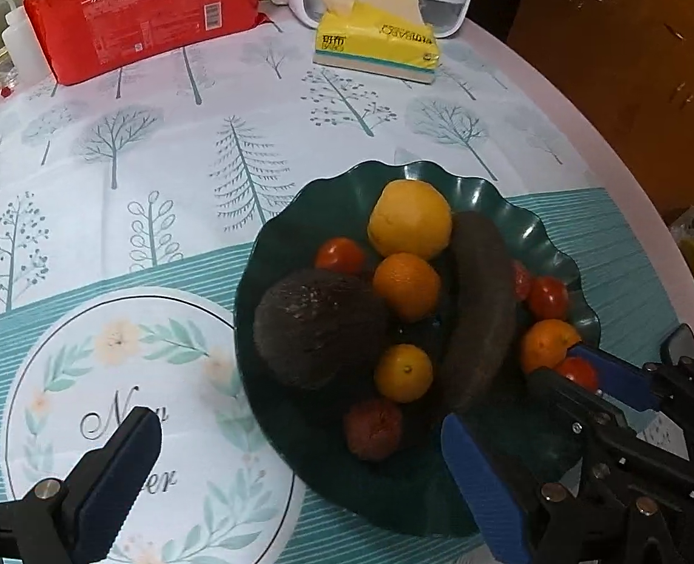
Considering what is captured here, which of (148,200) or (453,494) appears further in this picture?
(148,200)

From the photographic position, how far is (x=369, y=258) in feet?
0.794

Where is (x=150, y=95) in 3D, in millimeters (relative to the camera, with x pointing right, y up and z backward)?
(-200, 205, -320)

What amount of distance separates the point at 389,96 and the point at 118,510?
0.395 m

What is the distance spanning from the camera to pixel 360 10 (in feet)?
1.063

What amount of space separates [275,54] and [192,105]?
0.436ft

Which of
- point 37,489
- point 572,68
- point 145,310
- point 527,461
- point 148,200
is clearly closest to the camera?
point 37,489

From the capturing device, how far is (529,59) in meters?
1.620

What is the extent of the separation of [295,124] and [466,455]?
299 mm

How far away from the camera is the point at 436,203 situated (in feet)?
0.709

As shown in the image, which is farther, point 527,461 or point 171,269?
point 171,269

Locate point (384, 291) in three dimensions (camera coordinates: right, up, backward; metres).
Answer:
(0.020, -0.005, -0.199)

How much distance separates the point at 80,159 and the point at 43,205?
57mm

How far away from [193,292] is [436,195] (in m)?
0.162

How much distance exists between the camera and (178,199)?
0.254 m

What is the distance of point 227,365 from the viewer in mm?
201

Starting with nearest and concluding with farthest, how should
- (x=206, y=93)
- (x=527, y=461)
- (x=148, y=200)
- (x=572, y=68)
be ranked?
(x=527, y=461), (x=148, y=200), (x=206, y=93), (x=572, y=68)

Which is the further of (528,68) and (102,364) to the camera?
(528,68)

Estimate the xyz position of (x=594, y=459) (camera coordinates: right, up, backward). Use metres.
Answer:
(0.087, -0.057, -0.096)

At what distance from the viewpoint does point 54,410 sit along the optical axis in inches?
6.55

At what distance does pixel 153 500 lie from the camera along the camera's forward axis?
6.15 inches

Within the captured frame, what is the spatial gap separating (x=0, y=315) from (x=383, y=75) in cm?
43.6

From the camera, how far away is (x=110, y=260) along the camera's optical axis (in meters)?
0.222
